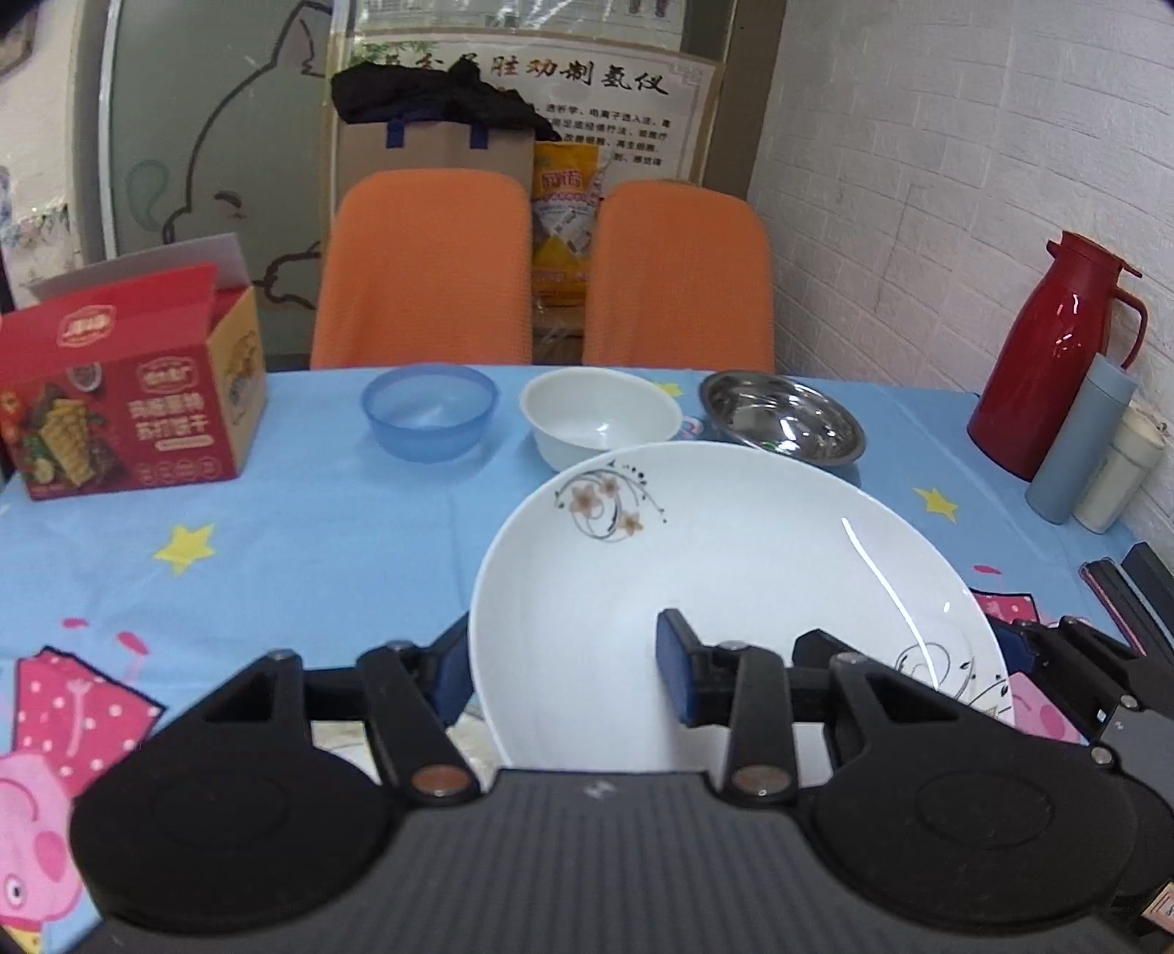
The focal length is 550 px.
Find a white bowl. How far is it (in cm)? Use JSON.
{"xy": [580, 412], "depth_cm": 42.0}
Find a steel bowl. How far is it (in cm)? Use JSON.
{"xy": [772, 412], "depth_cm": 45.3}
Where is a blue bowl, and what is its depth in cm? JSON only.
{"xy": [425, 412], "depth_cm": 41.7}
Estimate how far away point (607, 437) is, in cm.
42.4
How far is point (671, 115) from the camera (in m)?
1.105
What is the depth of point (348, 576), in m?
0.283
